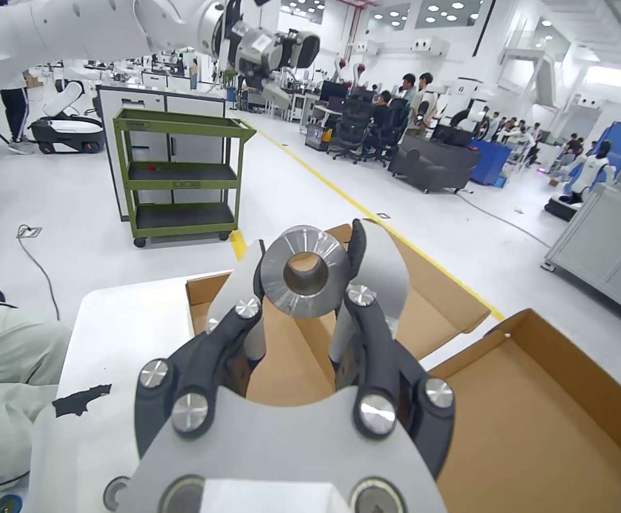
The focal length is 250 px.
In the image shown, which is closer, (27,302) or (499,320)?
(27,302)

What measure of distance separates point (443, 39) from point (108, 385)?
7.034 m

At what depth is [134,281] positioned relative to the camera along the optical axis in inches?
48.42

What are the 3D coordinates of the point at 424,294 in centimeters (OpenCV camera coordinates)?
(21.9, 7.3, 49.6)

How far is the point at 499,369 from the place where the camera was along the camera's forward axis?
335 mm

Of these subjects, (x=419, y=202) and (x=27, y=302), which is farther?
(x=419, y=202)

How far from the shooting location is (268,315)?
1.755ft

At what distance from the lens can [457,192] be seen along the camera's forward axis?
339.0 cm

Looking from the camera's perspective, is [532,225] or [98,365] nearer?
[98,365]

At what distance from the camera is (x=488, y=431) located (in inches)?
11.97

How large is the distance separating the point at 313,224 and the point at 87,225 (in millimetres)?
1546

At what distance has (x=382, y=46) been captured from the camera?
537.3cm

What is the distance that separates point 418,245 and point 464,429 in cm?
193.8

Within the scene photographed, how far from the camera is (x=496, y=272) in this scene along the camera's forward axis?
1982mm

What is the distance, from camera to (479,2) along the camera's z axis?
409.4 cm

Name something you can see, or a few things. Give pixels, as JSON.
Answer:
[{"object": "silver bushing", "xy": [303, 280]}]

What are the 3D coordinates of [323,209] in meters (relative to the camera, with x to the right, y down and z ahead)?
(0.109, -0.418, 2.227)

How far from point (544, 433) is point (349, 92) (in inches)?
151.20
